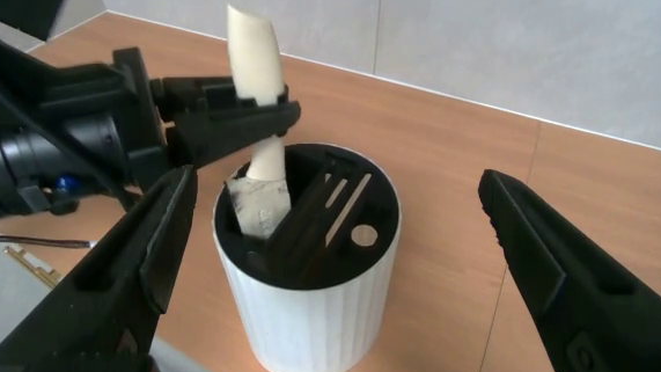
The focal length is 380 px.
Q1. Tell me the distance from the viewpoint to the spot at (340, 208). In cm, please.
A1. About 31.0 cm

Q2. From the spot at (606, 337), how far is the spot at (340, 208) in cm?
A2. About 23.4 cm

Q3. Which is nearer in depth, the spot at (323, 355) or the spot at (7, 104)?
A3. The spot at (7, 104)

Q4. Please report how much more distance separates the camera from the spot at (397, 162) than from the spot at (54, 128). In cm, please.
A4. About 43.0 cm

